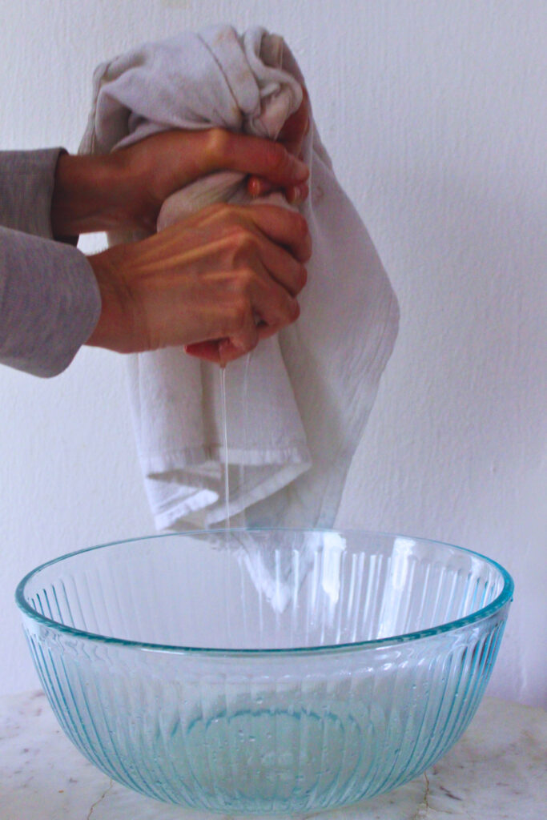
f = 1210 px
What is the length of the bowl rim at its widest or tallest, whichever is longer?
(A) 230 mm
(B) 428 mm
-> (A)
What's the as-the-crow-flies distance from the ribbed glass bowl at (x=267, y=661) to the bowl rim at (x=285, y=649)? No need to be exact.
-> 14 mm
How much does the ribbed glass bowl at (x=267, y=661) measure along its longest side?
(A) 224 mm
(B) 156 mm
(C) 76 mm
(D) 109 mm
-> (A)
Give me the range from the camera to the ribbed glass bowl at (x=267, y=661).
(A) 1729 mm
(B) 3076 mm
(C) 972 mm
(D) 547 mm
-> (D)
